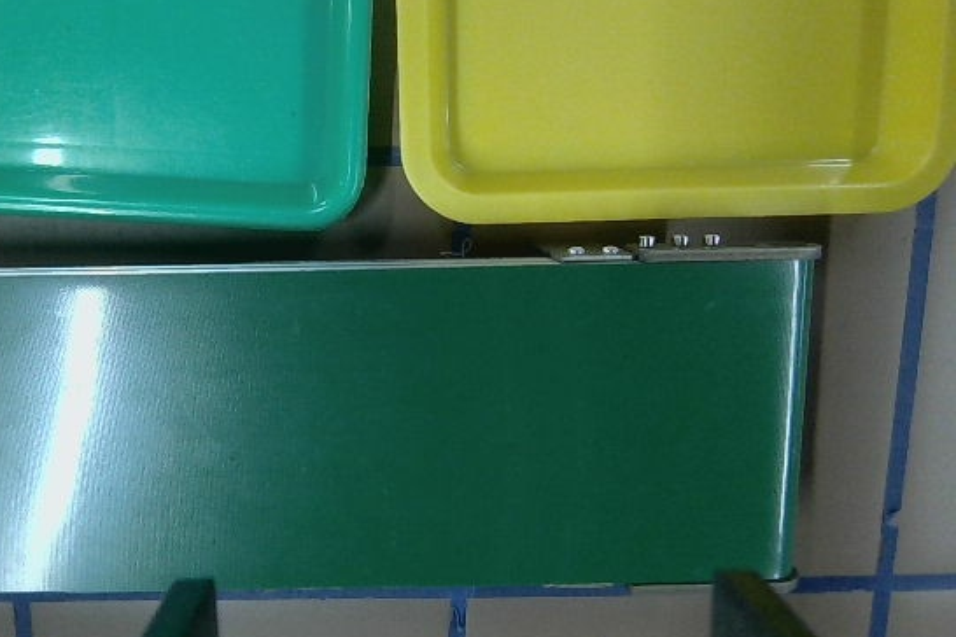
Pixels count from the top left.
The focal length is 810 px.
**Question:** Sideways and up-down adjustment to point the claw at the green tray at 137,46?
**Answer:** left by 14.1 cm; up by 16.0 cm

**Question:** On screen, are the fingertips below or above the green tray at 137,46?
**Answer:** below

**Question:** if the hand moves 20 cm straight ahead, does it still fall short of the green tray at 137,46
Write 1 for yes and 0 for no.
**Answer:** 1

